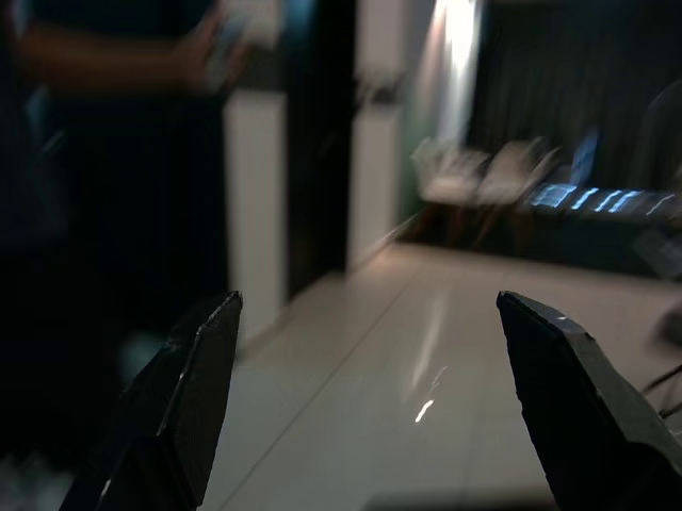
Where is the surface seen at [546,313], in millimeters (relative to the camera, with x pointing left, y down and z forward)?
(-44, 13, 94)

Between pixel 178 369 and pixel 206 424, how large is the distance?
0.01 m

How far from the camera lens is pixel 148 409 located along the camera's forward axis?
70mm

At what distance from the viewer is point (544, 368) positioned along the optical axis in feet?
0.28

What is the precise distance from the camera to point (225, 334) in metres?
0.10

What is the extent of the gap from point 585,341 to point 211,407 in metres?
0.07

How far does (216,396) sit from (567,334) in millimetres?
72

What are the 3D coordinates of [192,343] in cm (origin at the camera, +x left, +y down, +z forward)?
(2.9, 1.7, 8.1)

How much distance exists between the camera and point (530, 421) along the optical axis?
8.7 cm

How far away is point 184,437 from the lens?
0.234 ft

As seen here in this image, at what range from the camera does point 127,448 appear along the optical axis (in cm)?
6.4

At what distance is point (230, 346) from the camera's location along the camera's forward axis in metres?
0.10

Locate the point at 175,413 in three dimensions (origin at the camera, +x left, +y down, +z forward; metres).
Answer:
(0.027, 0.025, 0.069)

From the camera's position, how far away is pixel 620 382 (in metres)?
0.07

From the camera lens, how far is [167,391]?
0.07 meters
